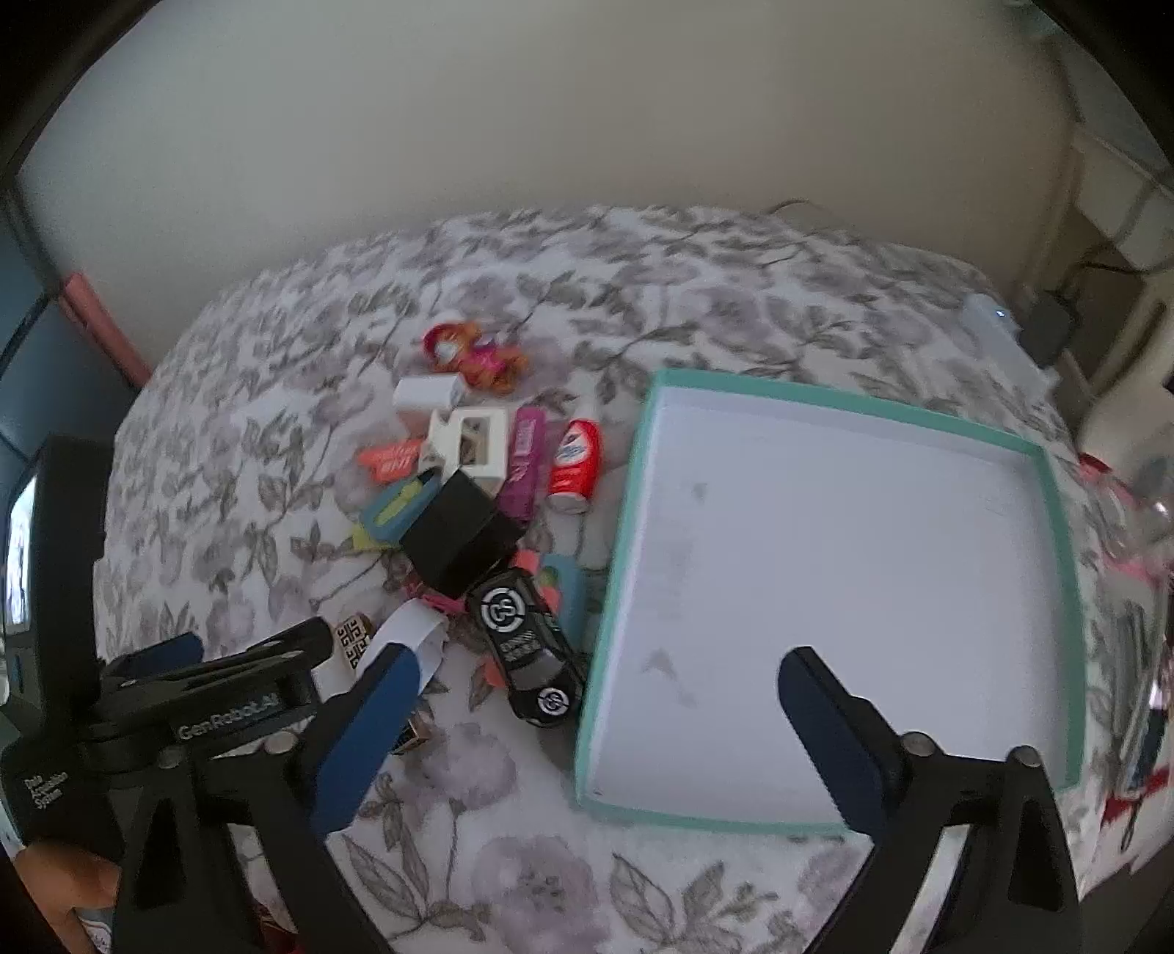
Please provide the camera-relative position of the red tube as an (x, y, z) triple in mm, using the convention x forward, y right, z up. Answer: (245, -10, 29)
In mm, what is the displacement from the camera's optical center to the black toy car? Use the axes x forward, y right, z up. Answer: (175, -27, -54)
